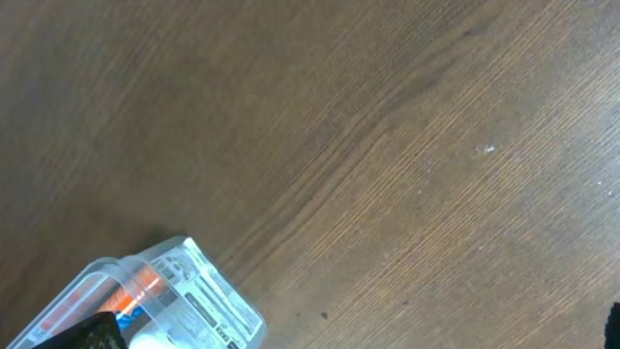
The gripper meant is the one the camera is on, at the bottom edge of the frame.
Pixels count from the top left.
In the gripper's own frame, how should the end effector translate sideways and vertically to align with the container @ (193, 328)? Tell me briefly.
The gripper should go 106 millimeters left and 160 millimeters down.
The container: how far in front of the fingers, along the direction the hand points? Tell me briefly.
170 millimeters.
